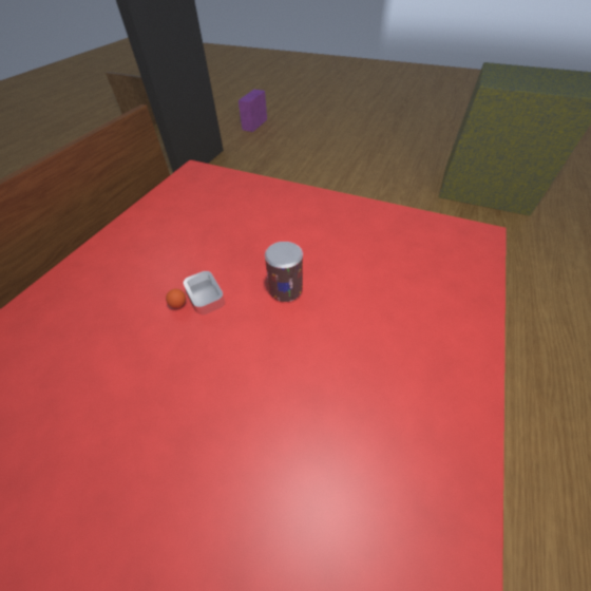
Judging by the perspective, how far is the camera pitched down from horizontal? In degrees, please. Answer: ~50 degrees.
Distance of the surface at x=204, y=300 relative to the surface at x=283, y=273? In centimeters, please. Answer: ~19.0 centimetres.
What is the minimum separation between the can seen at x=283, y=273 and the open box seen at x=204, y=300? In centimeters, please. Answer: ~9.5 centimetres.
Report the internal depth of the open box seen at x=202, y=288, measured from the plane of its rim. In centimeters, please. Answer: ~2.1 centimetres.
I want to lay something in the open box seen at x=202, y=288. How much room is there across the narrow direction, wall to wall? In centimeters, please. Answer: ~4.8 centimetres.
